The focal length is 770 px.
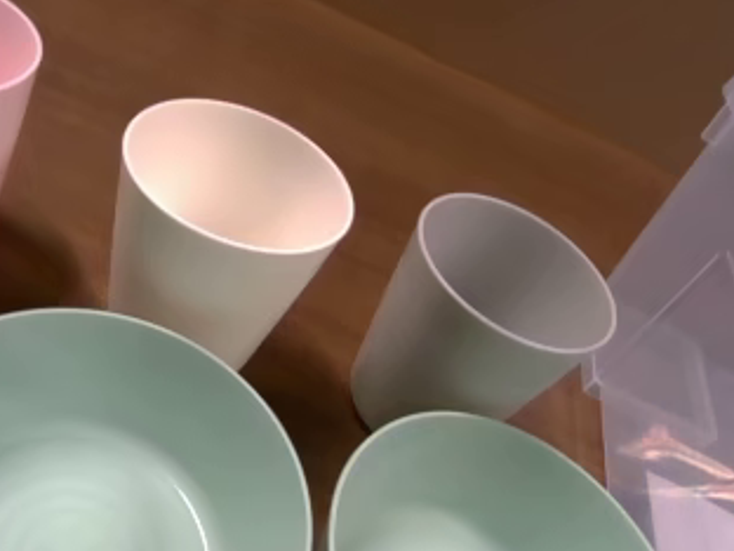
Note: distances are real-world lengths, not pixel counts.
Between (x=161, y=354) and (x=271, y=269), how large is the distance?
44 mm

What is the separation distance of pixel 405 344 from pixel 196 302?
75 mm

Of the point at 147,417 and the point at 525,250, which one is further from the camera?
the point at 525,250

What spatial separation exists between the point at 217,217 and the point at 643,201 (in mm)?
372

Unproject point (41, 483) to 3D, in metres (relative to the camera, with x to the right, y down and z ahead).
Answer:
(-0.102, 0.065, 0.224)

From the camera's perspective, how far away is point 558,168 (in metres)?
0.547

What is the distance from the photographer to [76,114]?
370mm

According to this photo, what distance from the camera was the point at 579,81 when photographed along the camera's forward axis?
60.3 cm

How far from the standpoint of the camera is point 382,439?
0.783 ft

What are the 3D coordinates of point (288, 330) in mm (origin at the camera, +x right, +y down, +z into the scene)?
(-34, 24, 324)

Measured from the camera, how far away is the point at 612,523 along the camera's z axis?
26.4 centimetres

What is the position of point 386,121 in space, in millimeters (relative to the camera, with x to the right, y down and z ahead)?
(10, -96, 495)

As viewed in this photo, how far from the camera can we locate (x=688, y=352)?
0.322 metres

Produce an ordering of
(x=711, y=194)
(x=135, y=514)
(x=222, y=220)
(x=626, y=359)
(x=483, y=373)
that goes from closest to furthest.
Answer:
(x=135, y=514) < (x=483, y=373) < (x=222, y=220) < (x=711, y=194) < (x=626, y=359)

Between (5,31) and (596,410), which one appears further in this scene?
(596,410)

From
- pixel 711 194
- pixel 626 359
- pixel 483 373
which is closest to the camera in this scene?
pixel 483 373

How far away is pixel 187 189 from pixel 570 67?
401 millimetres

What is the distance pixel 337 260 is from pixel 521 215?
0.343 ft

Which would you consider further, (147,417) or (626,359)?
(626,359)

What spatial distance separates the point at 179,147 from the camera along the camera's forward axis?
0.870ft

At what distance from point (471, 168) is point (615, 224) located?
10.3cm

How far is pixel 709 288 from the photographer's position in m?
0.320

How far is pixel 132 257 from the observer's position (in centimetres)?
23.7
